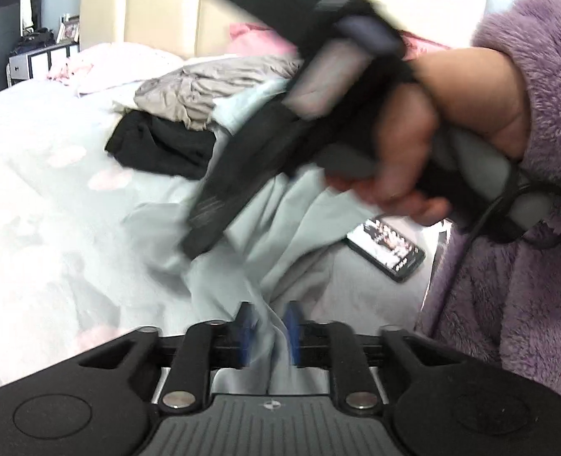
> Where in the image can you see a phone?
x=389, y=248
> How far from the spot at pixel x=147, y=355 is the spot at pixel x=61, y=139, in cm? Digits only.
62.3
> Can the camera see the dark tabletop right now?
no
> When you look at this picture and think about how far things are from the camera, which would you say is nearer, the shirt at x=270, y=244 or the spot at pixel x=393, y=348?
spot at pixel x=393, y=348
